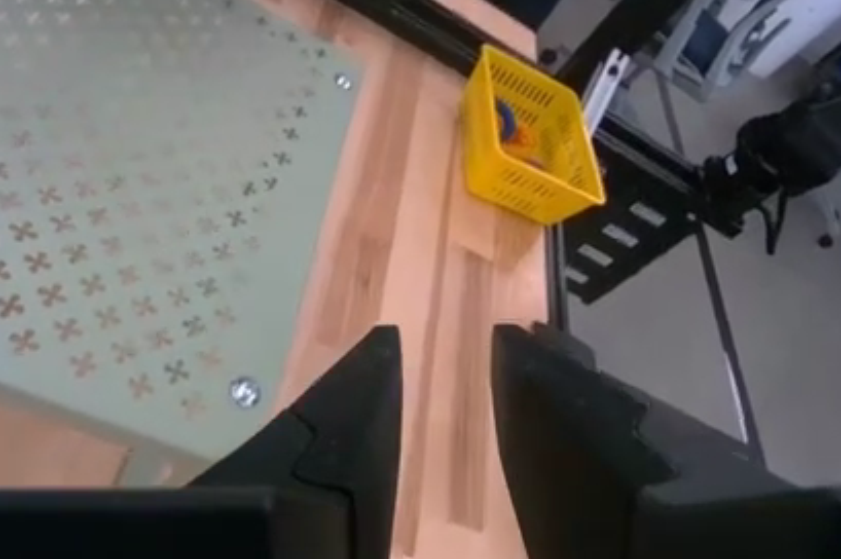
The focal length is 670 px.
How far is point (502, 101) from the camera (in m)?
0.64
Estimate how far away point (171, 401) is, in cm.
18.9
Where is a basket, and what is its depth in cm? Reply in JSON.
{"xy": [547, 190], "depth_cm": 54.9}
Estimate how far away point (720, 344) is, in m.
2.35
